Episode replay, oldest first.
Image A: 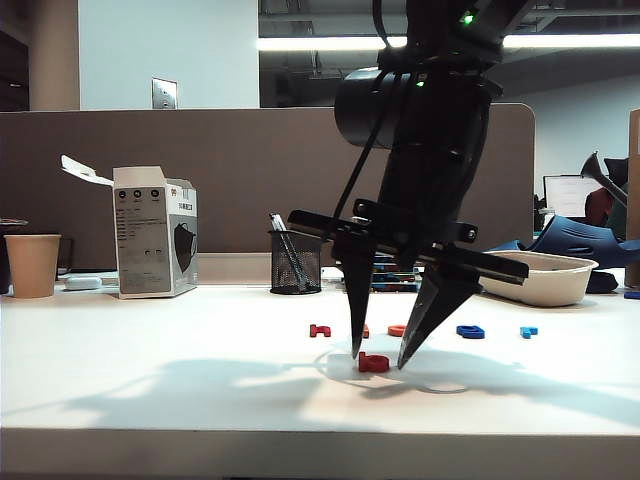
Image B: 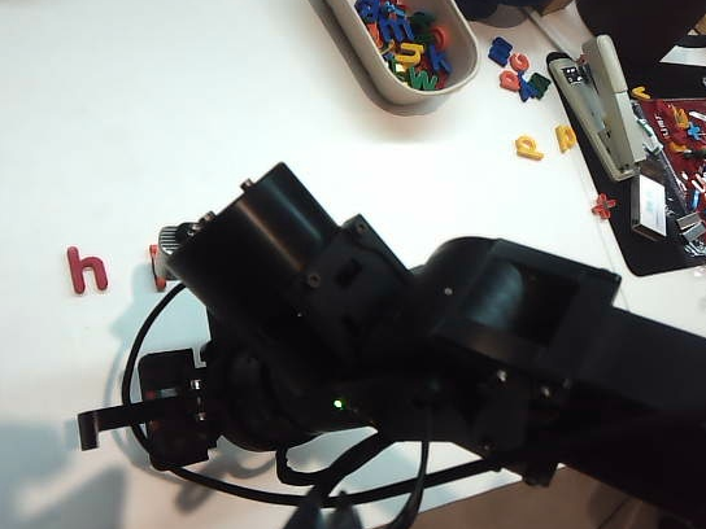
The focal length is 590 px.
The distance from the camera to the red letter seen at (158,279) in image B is 42.2 cm.
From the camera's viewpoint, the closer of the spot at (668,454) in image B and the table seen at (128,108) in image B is the spot at (668,454) in image B.
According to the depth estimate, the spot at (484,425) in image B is 17.1 cm from the camera.
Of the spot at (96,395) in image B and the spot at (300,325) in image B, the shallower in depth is the spot at (300,325) in image B.
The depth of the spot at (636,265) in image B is 62.4 cm.
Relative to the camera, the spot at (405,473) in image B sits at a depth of 43.9 cm.
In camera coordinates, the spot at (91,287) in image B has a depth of 40.5 cm.
